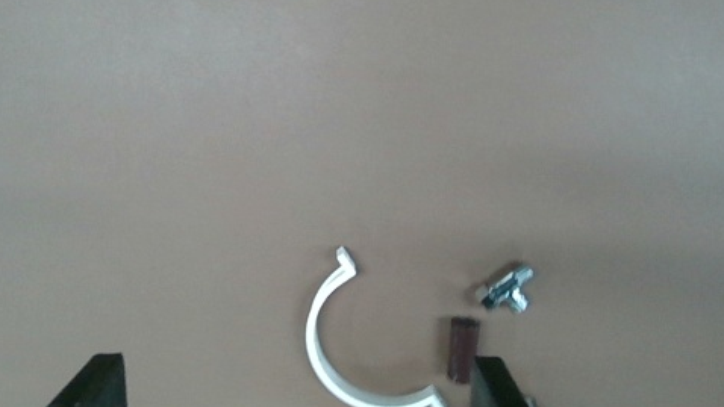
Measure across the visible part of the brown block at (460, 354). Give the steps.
True size ~ 6.6 cm
Edge pixels: (457, 383), (465, 319)
Apparent size = sqrt((465 - 457)**2 + (383 - 319)**2) = 64 px
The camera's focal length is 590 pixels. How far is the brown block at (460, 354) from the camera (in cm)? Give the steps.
Depth = focal length * true size / apparent size = 590 * 6.6 / 64 = 60.8 cm
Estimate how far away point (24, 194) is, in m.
0.62
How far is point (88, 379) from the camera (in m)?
0.13
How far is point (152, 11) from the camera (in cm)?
59.0
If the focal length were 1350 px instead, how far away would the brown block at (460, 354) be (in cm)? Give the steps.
Depth = focal length * true size / apparent size = 1350 * 6.6 / 64 = 139.2 cm
